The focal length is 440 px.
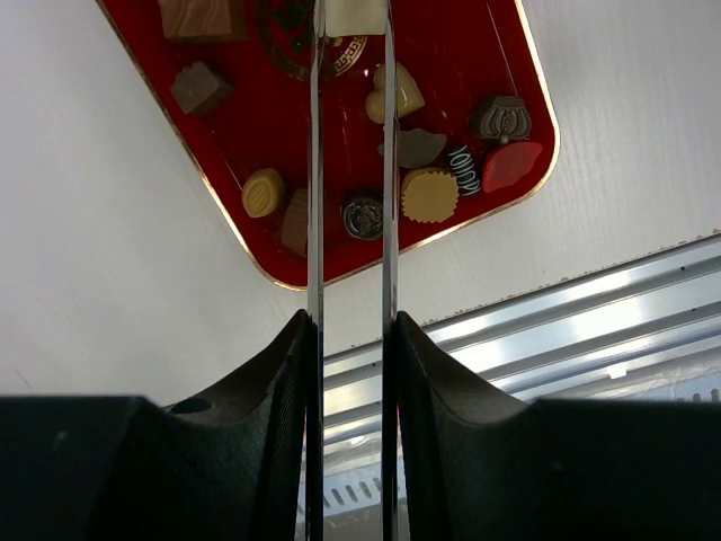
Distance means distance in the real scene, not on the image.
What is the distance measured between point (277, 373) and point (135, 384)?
0.25 metres

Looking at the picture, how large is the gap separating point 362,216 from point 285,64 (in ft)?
0.28

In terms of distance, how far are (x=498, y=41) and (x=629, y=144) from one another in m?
0.09

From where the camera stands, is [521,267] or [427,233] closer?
[427,233]

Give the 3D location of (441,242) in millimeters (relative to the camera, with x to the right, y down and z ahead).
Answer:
(45, -17, 251)

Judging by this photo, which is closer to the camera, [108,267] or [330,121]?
[330,121]

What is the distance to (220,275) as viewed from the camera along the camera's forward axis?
10.41 inches

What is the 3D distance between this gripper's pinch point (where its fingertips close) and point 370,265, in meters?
0.09

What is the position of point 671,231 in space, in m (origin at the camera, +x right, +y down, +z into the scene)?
(0.173, -0.023, 0.244)

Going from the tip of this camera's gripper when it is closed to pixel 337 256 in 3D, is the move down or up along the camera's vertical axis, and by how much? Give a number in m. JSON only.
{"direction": "up", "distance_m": 0.027}

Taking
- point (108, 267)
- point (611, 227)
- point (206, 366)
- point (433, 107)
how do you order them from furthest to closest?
point (206, 366) > point (108, 267) > point (611, 227) > point (433, 107)

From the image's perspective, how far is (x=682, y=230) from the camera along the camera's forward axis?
0.24 meters

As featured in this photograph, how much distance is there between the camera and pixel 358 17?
149 mm

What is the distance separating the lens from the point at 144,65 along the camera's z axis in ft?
0.67

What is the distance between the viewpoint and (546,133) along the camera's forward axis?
0.690 ft

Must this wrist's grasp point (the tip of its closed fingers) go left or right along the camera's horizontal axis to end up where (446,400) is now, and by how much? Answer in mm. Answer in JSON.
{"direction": "right", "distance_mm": 19}

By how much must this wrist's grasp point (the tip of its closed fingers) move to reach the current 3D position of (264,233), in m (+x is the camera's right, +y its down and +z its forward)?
(-0.050, -0.040, 0.092)

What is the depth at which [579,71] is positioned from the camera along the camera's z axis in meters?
0.21

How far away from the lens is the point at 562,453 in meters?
0.03

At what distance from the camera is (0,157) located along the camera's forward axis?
0.793 ft

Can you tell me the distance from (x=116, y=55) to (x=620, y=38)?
24.7 centimetres

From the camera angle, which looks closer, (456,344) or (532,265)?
(532,265)

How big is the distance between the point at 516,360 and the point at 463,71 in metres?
0.17

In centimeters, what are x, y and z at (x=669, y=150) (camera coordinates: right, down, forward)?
(16.0, -6.4, 22.8)

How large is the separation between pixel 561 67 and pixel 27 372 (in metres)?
0.38

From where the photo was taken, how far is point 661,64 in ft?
0.70

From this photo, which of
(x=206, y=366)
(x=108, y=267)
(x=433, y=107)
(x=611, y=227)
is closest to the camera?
(x=433, y=107)
